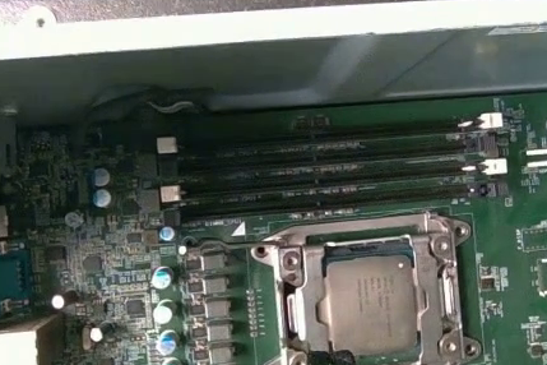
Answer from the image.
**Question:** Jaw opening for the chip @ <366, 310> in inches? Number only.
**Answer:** 1.8

